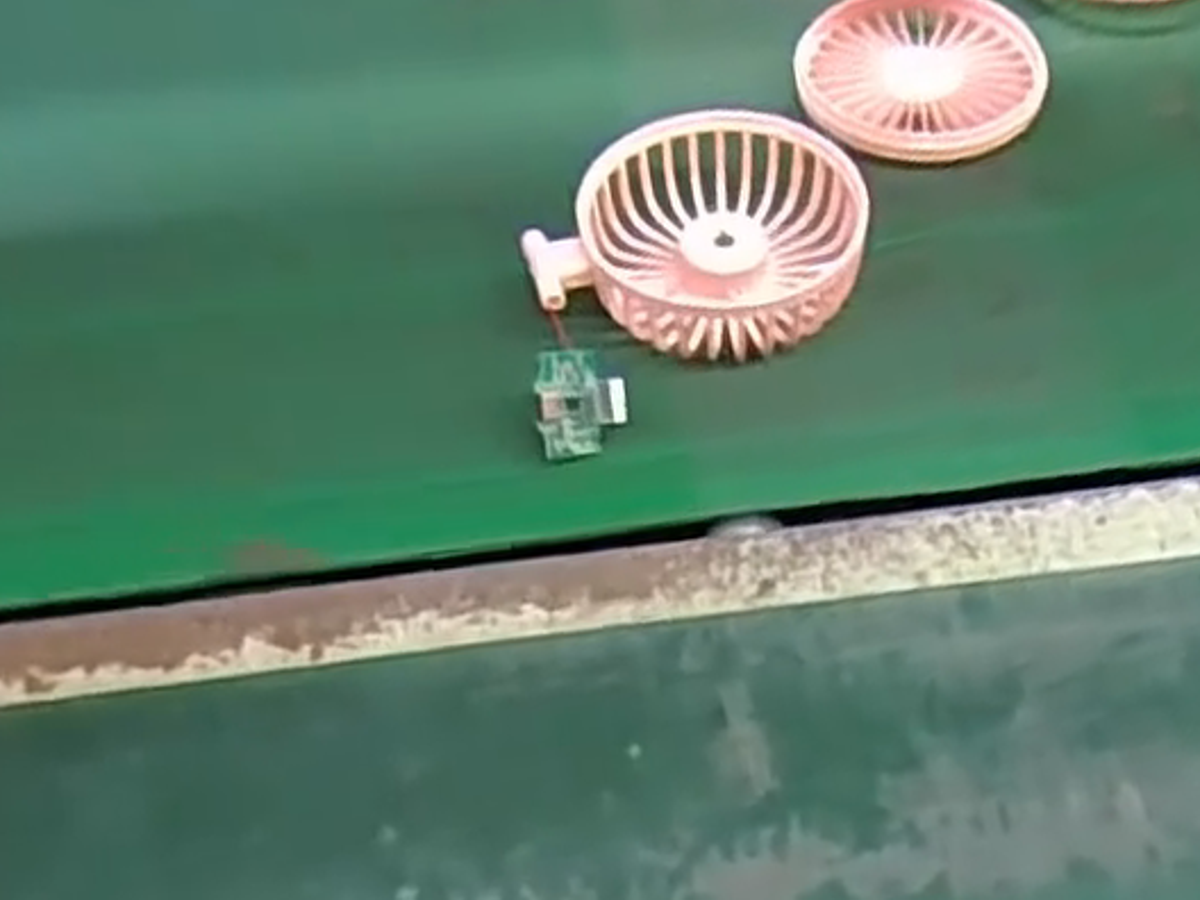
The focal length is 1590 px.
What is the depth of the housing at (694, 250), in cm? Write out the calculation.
Edge pixels: (520, 237), (867, 237)
Physical size ≈ 11.0 cm
Size in the image = 867 − 520 = 347 px
Depth = focal length × physical size ÷ size in the image = 1590 × 11.0 ÷ 347 = 50.4 cm
